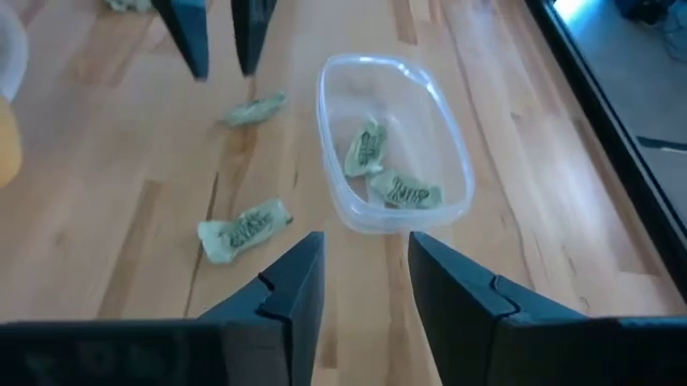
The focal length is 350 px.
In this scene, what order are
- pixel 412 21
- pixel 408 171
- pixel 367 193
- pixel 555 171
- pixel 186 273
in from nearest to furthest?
1. pixel 186 273
2. pixel 367 193
3. pixel 408 171
4. pixel 555 171
5. pixel 412 21

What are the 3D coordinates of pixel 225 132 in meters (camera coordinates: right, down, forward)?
(-0.088, -0.045, 0.267)

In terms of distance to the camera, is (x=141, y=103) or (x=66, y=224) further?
(x=141, y=103)

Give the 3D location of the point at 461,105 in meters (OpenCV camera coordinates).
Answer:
(0.117, -0.084, 0.341)

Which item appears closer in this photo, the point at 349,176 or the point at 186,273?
the point at 186,273

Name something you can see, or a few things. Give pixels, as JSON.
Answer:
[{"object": "clear tub", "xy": [423, 102]}]

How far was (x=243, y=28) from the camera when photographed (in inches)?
8.48

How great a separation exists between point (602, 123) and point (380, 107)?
0.778 feet

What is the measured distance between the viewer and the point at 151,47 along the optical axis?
0.985ft

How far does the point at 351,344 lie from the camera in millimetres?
203

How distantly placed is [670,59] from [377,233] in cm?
325.4

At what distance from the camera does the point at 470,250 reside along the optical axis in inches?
9.99

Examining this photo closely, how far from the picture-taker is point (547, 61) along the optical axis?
0.419 m

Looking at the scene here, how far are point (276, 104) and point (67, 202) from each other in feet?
0.524

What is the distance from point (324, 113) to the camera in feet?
0.773

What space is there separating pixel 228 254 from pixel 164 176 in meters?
0.076

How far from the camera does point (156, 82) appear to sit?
0.280 meters

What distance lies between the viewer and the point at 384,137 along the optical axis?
0.276 m
